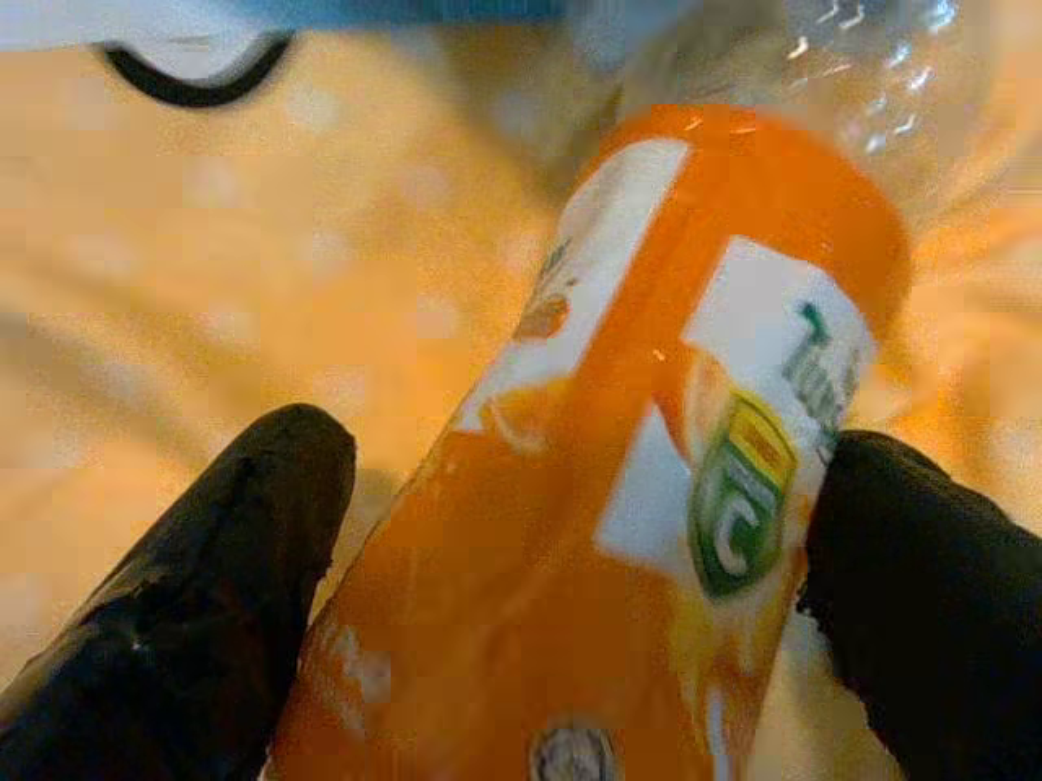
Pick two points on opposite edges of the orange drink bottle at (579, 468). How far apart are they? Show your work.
True size ≈ 4.8 cm
Edge pixels: (448, 424), (811, 547)
Size in pixels = √((811 − 448)² + (547 − 424)²) = 383 px
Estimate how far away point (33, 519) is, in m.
0.111
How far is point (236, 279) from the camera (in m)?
0.121
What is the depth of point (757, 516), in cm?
7.5
